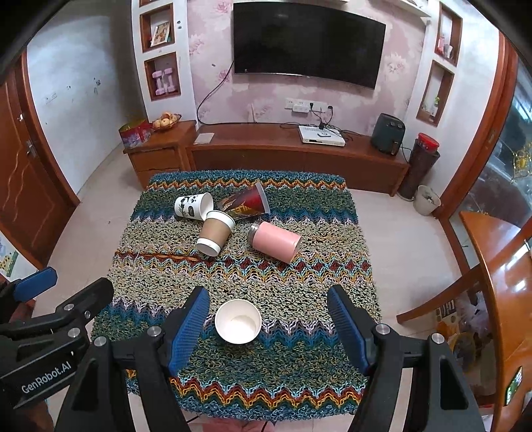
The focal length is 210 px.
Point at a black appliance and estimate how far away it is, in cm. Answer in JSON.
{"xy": [388, 132], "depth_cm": 124.6}
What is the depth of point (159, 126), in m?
1.21
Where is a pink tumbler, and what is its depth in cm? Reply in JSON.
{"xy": [272, 240], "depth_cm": 41.9}
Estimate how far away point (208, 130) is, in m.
1.49
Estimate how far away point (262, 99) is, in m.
1.39
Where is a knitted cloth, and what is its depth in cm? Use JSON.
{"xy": [294, 372], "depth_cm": 31.3}
